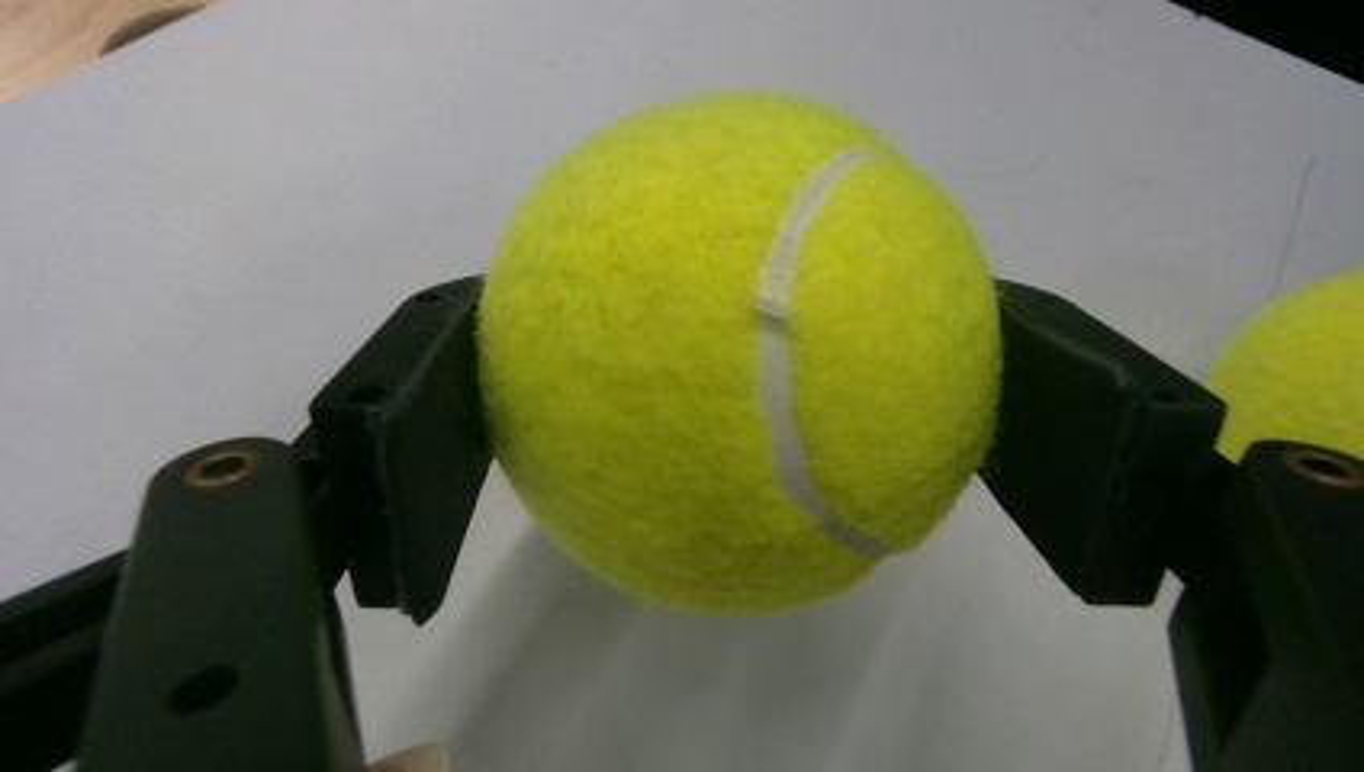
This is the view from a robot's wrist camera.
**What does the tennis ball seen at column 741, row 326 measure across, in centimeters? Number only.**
6.5

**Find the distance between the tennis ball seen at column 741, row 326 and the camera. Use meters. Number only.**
0.073

